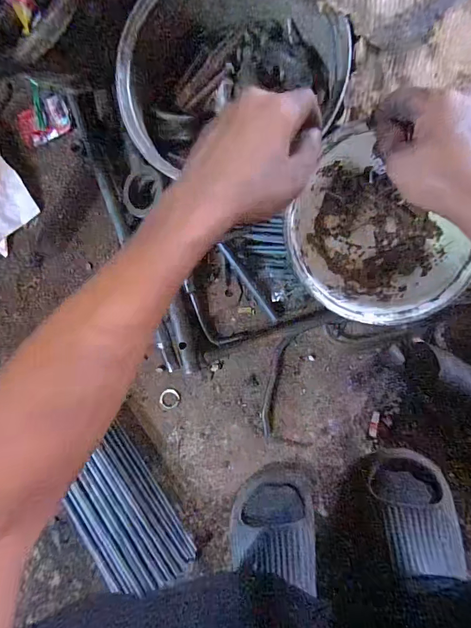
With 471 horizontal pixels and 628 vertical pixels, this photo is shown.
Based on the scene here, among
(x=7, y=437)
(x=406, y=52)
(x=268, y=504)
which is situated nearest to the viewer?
(x=7, y=437)

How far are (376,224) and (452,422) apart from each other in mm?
279

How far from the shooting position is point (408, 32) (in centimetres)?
37.6

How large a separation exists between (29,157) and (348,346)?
1.853ft

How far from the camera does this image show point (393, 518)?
44.8 cm

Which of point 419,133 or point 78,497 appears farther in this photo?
point 78,497

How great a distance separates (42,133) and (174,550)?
642mm

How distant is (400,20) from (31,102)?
529mm

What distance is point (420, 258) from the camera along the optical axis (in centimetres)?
47.2

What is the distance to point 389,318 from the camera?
0.41 m

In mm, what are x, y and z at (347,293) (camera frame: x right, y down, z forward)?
(147, -27, 484)

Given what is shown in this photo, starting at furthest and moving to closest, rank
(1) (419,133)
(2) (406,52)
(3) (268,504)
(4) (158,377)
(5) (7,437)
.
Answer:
(4) (158,377), (3) (268,504), (2) (406,52), (1) (419,133), (5) (7,437)

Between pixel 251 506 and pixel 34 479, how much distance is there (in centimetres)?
35.7

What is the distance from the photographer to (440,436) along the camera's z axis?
484mm

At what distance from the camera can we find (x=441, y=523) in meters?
0.44

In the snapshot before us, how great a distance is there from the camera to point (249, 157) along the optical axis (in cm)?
24.7

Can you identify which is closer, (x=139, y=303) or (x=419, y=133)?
(x=139, y=303)

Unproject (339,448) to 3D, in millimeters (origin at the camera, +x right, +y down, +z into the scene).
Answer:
(141, 182, 497)

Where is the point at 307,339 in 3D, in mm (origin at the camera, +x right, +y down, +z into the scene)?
(101, 36, 514)

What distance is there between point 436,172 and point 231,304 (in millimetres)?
313

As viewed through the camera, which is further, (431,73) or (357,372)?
(357,372)

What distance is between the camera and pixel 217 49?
0.42 meters

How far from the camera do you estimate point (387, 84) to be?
15.29 inches
